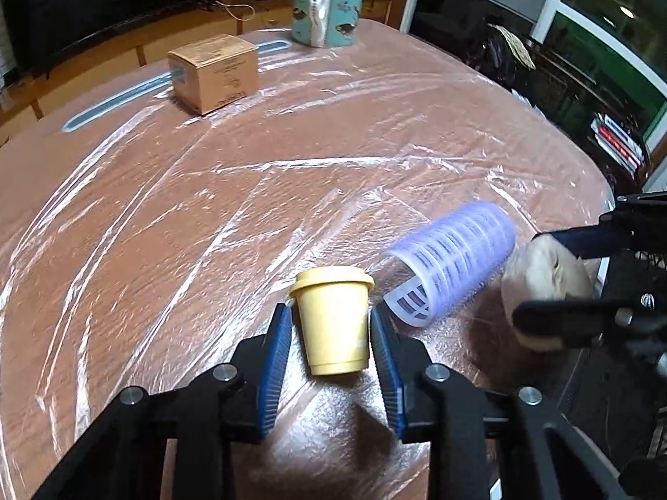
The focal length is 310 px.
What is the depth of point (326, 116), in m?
0.234
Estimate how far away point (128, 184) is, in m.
0.173
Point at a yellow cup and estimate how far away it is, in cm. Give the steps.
Pixel: (332, 318)
Opposite edges: (331, 266), (331, 375)
Size in the image = 375 - 266 = 109 px
Real size ≈ 4.1 cm
Depth = focal length * real size / size in the image = 310 * 4.1 / 109 = 11.7 cm
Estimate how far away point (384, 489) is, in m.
0.101
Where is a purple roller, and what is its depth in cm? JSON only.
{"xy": [450, 272], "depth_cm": 12.1}
